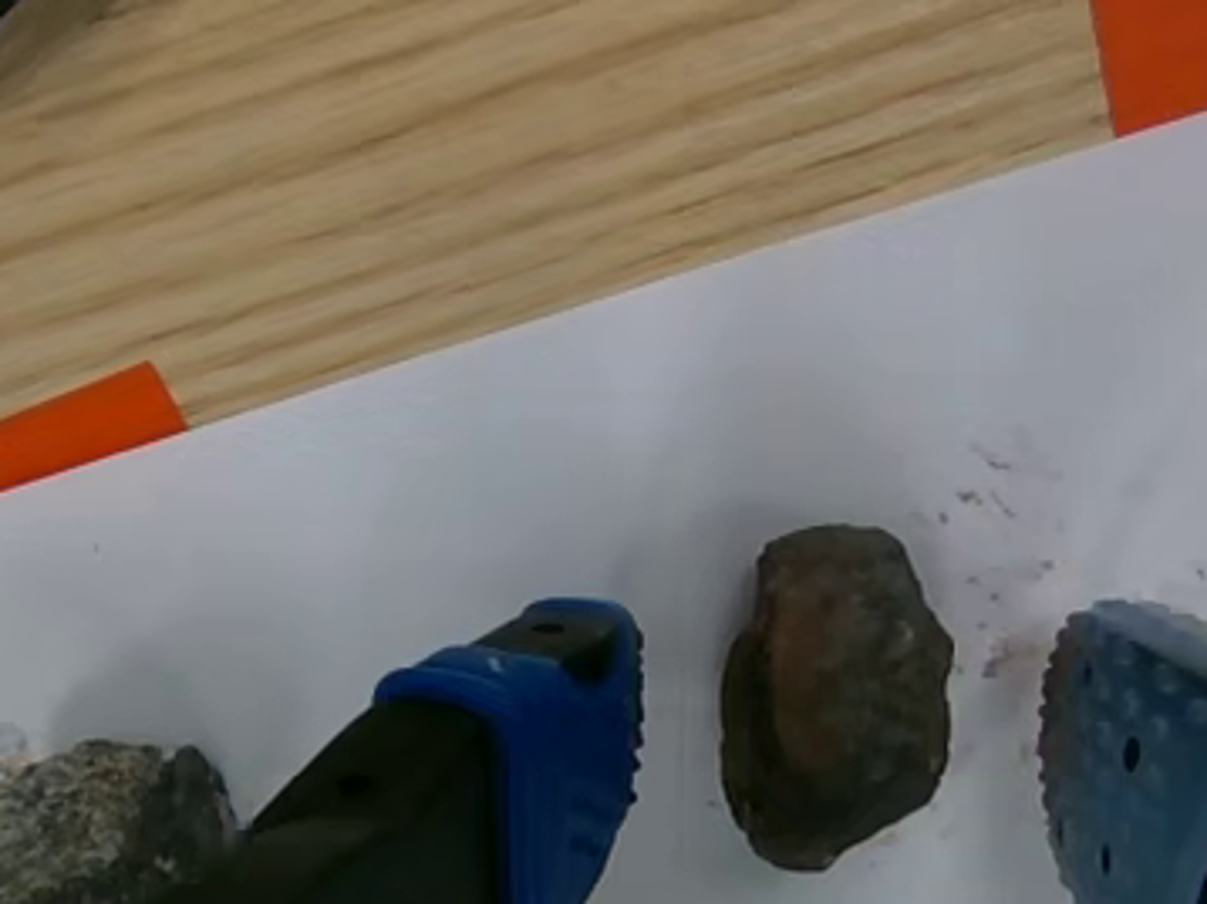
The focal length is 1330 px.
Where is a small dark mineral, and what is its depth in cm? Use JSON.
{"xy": [837, 662], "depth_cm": 10.3}
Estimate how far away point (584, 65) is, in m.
0.104
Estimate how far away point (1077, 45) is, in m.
0.104
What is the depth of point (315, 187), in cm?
10.7
